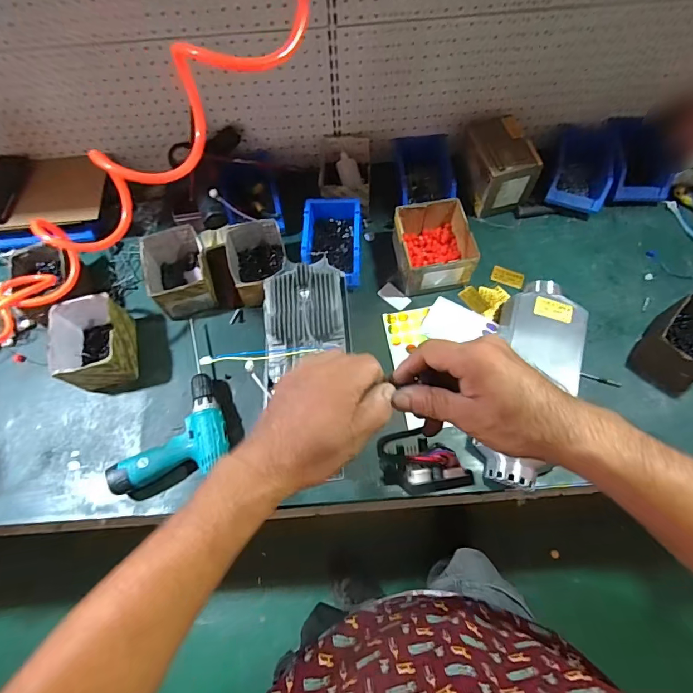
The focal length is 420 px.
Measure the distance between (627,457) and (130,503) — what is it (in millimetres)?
756

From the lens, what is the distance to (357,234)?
0.829 m

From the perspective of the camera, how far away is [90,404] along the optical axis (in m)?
0.798

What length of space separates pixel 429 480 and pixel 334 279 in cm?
40.2

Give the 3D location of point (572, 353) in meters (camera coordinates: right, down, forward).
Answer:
(0.395, 0.012, 0.738)

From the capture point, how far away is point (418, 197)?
37.86 inches

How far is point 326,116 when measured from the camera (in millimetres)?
880

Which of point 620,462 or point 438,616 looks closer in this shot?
point 620,462

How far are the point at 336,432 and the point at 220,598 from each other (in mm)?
1236

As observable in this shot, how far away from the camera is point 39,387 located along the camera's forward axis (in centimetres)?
81.5

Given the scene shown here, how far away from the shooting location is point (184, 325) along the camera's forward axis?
86.0 cm

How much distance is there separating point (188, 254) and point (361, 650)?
79.7 centimetres

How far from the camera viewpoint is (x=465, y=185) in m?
0.949

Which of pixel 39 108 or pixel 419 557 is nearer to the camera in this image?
pixel 39 108

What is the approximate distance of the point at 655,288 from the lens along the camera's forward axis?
85.4 cm

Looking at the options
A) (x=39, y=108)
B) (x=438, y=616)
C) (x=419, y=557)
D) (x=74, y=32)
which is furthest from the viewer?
(x=419, y=557)

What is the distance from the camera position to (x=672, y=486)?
0.874 ft

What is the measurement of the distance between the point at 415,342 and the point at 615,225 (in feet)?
1.731

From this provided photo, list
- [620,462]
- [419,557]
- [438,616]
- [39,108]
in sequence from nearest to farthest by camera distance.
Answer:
[620,462] → [438,616] → [39,108] → [419,557]

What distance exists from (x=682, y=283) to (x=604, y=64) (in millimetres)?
455

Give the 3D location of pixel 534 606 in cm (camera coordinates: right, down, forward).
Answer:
(58.6, 81.1, 131.7)

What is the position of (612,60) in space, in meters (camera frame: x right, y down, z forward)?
(0.508, -0.545, 0.807)

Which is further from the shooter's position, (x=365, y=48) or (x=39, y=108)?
(x=39, y=108)
